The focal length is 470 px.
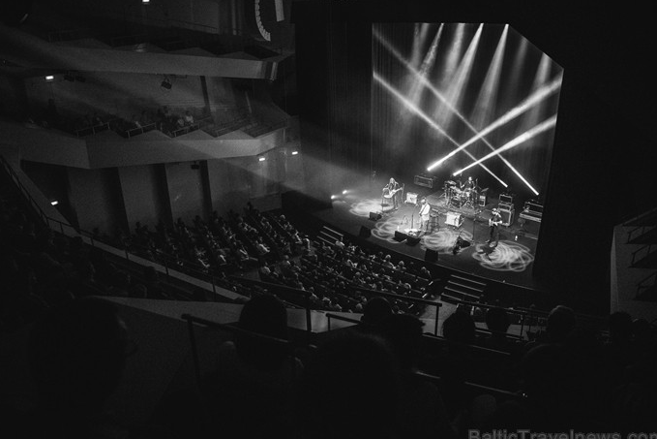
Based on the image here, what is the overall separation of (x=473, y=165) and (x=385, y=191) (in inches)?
141

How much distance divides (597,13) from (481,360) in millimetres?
3814

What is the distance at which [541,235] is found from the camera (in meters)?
11.9

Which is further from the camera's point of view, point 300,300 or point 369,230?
point 369,230

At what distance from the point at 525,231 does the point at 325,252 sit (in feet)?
22.2

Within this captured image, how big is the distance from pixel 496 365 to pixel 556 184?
8834 mm

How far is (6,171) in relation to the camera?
9.93 m

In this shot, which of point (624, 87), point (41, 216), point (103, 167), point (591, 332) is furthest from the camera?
point (103, 167)

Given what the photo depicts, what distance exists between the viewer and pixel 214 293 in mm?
6812

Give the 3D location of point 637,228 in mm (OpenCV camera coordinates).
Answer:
(6331, 178, 9611)

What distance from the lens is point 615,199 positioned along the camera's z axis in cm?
1042

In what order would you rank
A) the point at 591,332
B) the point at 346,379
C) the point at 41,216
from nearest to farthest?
the point at 346,379
the point at 591,332
the point at 41,216

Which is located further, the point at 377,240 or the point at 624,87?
the point at 377,240

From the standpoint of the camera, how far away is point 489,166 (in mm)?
17619

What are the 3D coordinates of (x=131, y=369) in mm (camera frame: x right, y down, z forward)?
(-1404, 1066, 3345)

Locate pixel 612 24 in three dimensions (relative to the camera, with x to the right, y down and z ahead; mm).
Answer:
(2863, -1957, 4686)

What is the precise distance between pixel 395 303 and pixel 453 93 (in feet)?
35.5

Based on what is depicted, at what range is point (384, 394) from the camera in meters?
1.36

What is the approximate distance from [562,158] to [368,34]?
28.3ft

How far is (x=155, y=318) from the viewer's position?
4.05 m

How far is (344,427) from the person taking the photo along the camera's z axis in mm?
1361

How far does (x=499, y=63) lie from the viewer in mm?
16085

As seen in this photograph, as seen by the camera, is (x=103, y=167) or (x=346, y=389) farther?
(x=103, y=167)
